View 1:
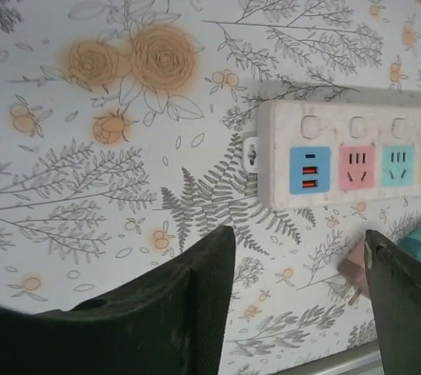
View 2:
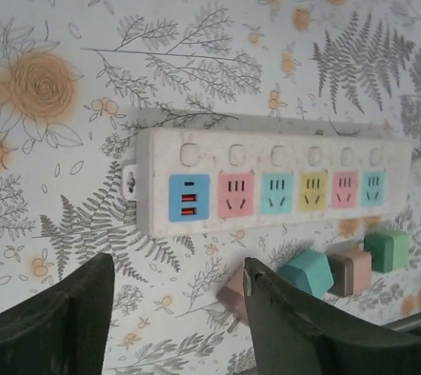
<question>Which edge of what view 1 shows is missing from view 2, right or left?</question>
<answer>Left.</answer>
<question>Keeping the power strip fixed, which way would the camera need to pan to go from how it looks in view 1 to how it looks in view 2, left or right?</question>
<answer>Right.</answer>
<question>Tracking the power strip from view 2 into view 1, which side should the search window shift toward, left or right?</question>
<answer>Right.</answer>
